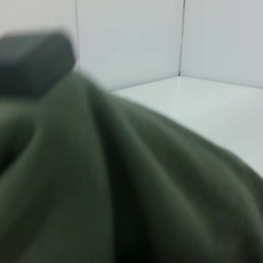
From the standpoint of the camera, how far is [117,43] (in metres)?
0.92

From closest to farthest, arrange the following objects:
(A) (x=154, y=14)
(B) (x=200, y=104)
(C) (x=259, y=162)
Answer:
(C) (x=259, y=162)
(B) (x=200, y=104)
(A) (x=154, y=14)

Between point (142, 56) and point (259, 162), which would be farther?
point (142, 56)

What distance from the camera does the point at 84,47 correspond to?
0.85m

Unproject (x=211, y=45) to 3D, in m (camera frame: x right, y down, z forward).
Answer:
(0.235, -0.253, 1.006)

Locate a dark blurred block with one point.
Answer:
(17, 62)

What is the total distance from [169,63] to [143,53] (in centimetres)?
12.1

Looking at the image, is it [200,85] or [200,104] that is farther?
[200,85]

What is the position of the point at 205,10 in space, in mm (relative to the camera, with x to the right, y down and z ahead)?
(214, -351, 987)

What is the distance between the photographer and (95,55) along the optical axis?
0.88 m

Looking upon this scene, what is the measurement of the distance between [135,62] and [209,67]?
0.23 m

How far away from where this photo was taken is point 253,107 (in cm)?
79.1

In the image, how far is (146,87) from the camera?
38.60 inches

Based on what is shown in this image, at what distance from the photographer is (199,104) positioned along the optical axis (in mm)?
821

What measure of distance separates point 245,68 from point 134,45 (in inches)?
12.37

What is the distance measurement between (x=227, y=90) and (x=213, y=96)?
0.07 metres

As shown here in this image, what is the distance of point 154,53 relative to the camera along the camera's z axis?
102.0 centimetres

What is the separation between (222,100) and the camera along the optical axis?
84.9cm
